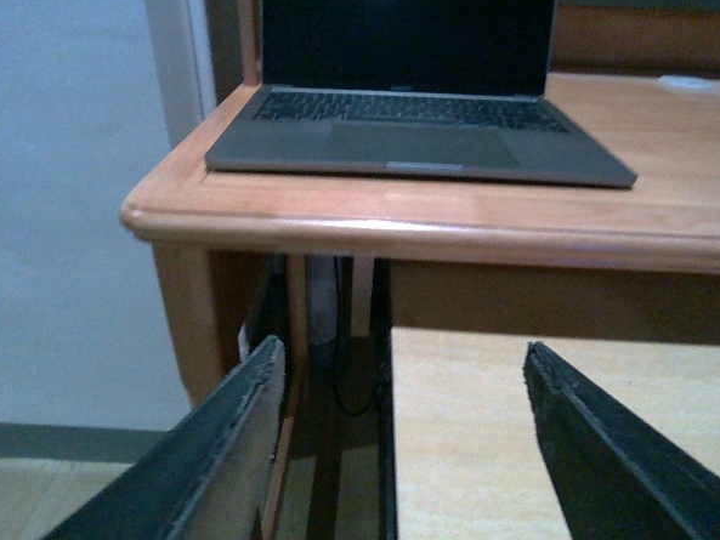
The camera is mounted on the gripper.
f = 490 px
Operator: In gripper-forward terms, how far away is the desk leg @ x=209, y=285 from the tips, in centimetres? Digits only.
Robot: 20.1
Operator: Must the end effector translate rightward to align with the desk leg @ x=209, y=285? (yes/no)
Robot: No
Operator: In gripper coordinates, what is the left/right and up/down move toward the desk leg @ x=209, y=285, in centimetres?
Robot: 11.3 to the left, 11.5 down
